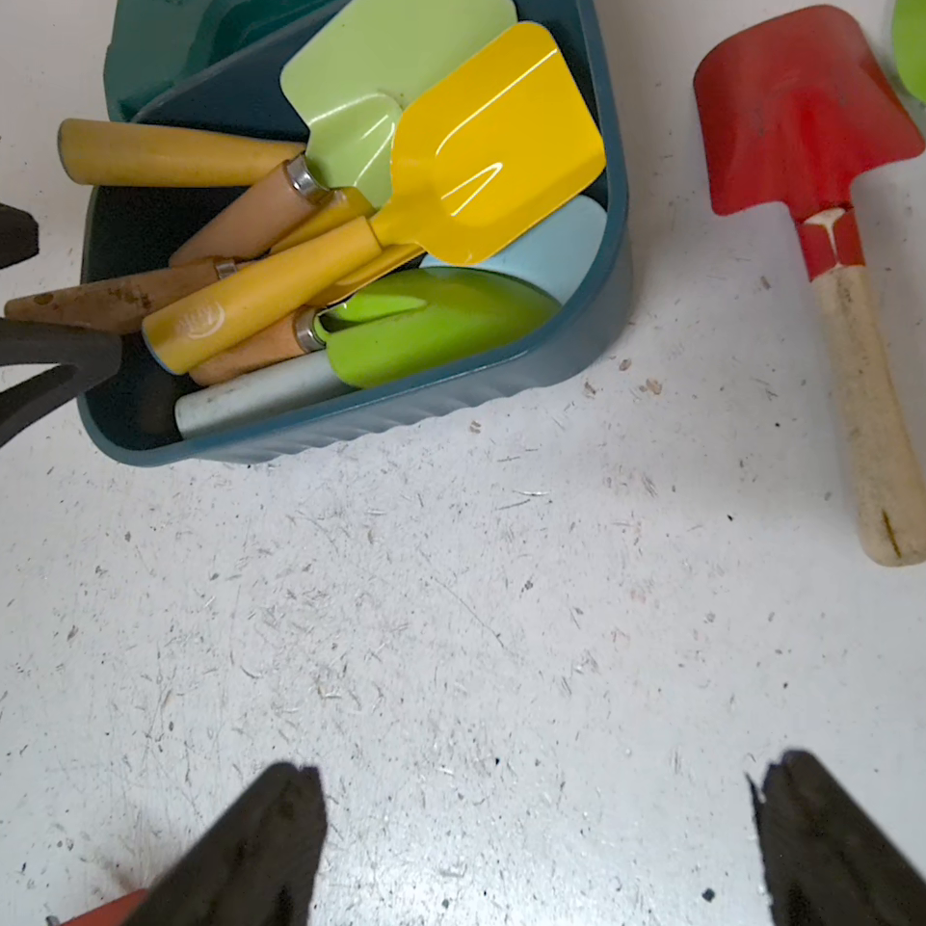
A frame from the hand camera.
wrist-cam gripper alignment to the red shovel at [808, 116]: right 9.7 centimeters; up 7.8 centimeters
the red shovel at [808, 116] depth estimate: 22.8 centimeters
